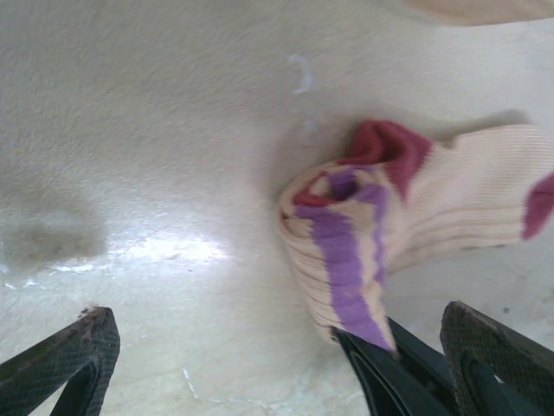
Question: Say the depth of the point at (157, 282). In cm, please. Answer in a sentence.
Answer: I'd say 13.0 cm.

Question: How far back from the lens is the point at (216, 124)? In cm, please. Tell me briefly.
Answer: Estimated at 11.8 cm.

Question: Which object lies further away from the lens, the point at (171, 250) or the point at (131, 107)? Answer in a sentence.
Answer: That would be the point at (171, 250).

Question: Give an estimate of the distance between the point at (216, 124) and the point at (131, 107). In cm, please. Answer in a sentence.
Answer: It's about 2.8 cm.

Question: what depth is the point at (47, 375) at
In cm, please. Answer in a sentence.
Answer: Its depth is about 6.7 cm.

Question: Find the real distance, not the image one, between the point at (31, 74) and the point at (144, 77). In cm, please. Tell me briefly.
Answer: Around 2.9 cm.

